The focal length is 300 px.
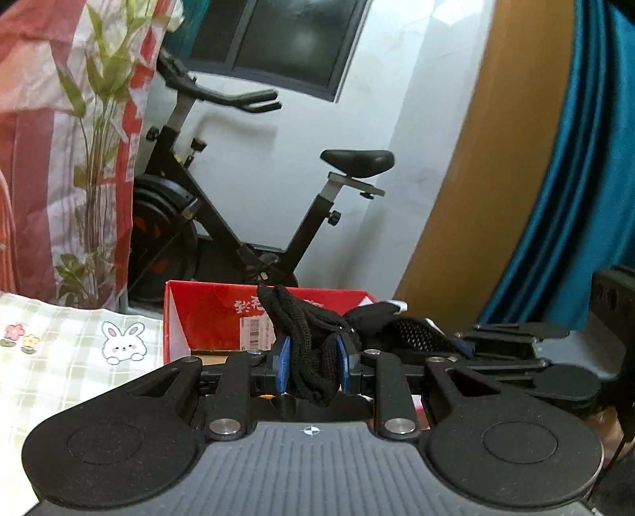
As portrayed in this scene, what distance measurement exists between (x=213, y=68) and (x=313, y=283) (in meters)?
1.144

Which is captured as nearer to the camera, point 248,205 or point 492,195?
point 492,195

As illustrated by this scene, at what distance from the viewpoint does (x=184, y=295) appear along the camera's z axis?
0.350 m

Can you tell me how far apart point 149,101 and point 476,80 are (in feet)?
3.652

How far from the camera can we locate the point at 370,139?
3.834ft

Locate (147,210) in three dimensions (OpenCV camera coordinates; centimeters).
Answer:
(-57.6, -20.2, 90.7)

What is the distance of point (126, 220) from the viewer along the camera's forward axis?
79.2 centimetres

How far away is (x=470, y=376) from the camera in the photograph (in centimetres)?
8.1

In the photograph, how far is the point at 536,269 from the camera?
2.356ft

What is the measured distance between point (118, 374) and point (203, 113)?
1.103m

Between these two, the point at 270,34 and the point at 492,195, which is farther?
the point at 270,34

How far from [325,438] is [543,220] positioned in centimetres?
92.7

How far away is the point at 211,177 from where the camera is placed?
3.840 ft

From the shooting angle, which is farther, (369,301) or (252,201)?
(252,201)

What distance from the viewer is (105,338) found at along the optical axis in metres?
0.357

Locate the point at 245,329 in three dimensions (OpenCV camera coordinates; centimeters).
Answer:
(-9.6, 8.6, 40.7)

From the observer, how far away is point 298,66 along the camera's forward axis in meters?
1.115

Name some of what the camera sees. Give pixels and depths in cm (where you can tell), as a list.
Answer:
- dark window (289,35)
- orange-brown panel (495,158): 62.4 cm
- black exercise bike (215,213): 97.4 cm
- red box (214,322): 38.4 cm
- bunched black glove (305,341): 13.8 cm
- teal curtain (587,158)
